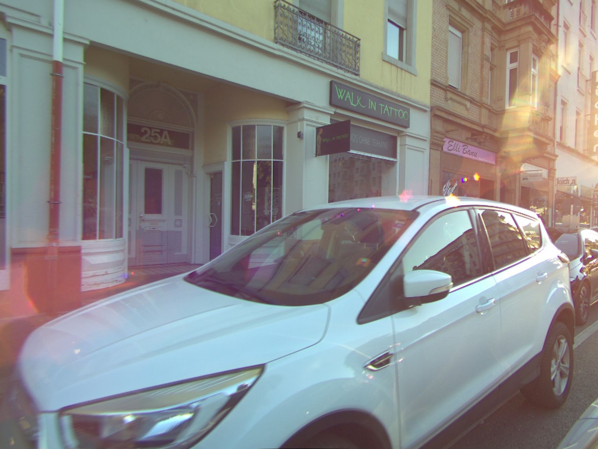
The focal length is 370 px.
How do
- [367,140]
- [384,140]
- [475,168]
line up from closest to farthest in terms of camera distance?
[367,140] < [384,140] < [475,168]

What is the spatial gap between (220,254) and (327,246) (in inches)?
43.8

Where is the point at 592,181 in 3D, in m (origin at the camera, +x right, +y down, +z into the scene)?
(18.47, -2.58, 22.96)

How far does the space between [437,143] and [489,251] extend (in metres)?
8.48

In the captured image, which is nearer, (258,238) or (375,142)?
(258,238)

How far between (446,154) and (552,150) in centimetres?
946

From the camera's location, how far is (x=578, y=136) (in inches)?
843

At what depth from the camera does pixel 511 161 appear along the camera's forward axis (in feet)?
47.1

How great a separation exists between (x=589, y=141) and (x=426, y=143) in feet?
60.3

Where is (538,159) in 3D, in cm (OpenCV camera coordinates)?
(1076, -280, 1644)

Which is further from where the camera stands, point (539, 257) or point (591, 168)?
point (591, 168)

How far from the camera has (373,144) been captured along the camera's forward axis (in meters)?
9.48

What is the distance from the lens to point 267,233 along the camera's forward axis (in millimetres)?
2836

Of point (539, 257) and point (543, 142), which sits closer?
point (539, 257)

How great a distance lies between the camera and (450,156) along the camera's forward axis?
37.2 ft

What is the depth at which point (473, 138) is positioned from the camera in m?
12.6

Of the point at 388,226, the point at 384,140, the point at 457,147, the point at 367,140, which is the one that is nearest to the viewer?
the point at 388,226

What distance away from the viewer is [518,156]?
14.9 metres

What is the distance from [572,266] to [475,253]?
36.4 inches

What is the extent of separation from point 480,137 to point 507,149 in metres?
1.62

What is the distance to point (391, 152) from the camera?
1004 cm

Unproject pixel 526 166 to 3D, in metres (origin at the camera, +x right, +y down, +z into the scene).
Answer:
(9.65, -2.36, 15.52)

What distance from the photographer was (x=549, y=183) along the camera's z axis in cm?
1739
